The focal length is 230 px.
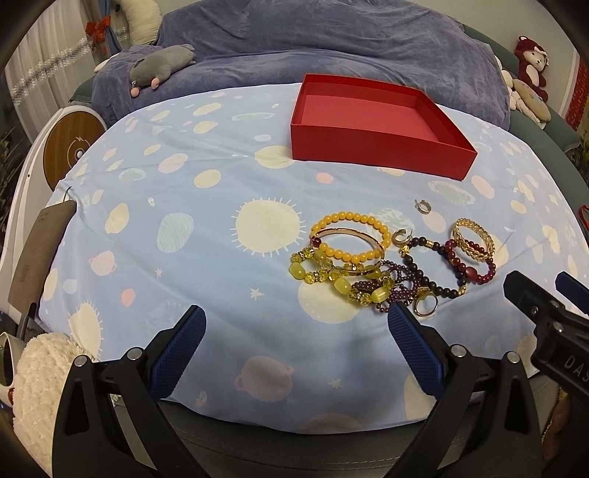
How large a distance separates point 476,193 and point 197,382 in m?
0.372

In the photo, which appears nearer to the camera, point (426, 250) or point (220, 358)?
point (220, 358)

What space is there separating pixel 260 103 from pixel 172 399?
1.501 feet

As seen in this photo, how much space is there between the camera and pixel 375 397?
120mm

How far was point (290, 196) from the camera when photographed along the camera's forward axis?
0.747ft

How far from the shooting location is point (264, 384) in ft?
0.426

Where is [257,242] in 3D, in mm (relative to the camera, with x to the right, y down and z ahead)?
(-33, 3, 197)

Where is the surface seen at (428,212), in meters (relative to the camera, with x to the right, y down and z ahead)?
(0.143, -0.028, 0.211)

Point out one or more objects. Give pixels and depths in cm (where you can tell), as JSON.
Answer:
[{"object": "red bead bracelet", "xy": [467, 261]}, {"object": "empty red box", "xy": [378, 125], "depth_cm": 31.7}, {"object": "gold bangle", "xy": [472, 239]}, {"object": "grey plush", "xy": [158, 70], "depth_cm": 70.8}, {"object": "small silver ring", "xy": [421, 207]}, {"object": "orange bead bracelet", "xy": [349, 235]}]

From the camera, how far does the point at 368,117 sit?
0.334 m

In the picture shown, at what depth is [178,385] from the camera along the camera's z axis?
0.126 metres

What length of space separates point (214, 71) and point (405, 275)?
1060 mm

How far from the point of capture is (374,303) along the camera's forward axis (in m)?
0.162

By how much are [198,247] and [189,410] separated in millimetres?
141

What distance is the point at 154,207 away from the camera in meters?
0.226

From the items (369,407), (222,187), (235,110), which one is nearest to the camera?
(369,407)

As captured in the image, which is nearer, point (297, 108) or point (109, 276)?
point (109, 276)

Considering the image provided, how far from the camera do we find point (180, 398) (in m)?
0.120
